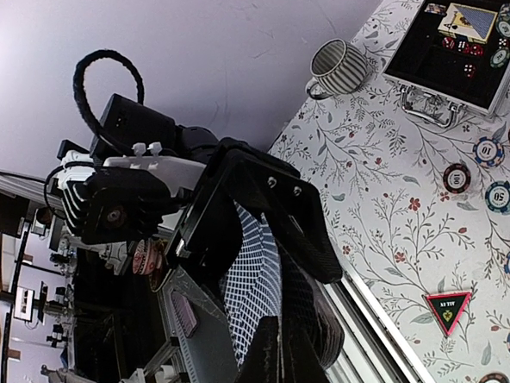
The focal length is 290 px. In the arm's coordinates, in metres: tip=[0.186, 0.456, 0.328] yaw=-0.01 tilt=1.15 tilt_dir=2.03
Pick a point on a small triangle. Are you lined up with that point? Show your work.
Small triangle: at (446, 307)
Where the gripper would land if lowered vertically: (464, 305)
Gap right in the picture ≈ -0.023 m
Gap up in the picture ≈ 0.003 m
Picture right, in the arm's axes = (cos(yaw), sin(yaw)) = (cos(-0.01), sin(-0.01)) = (1.000, -0.010)
Picture up, in the arm's axes = (-sin(yaw), cos(yaw)) = (0.010, 1.000)
Move = gap right × picture right + gap up × picture up = -0.023 × (1.000, -0.010) + 0.003 × (0.010, 1.000) = (-0.023, 0.003) m
Target = tip + move = (0.186, 0.456) + (-0.023, 0.003) = (0.163, 0.459) m
Distance to move = √((-0.023)² + 0.003²) = 0.023 m
Lined up (within 0.02 m)? 0.023 ≥ 0.02, so no
